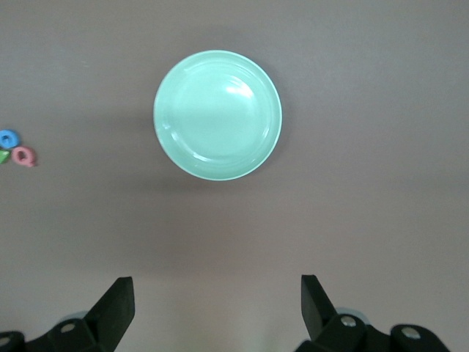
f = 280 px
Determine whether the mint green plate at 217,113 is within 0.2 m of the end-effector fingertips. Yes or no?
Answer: No.
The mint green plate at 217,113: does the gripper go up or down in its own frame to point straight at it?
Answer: Up.
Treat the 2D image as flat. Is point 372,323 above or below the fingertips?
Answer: Below.
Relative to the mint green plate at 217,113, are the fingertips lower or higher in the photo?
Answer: Lower.
